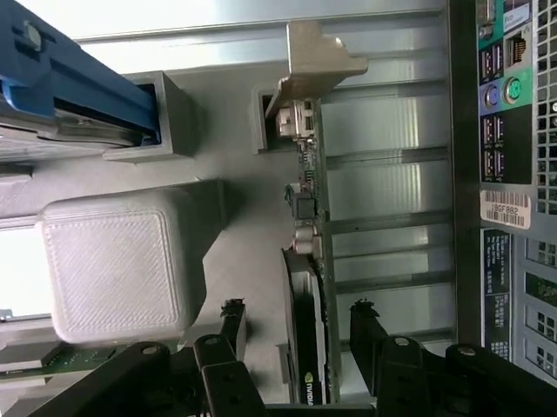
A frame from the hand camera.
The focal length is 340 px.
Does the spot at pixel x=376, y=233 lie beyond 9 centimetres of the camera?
Yes.
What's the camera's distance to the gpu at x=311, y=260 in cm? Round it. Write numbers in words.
Fourteen centimetres.
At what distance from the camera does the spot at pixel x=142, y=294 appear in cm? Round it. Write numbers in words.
Six centimetres.
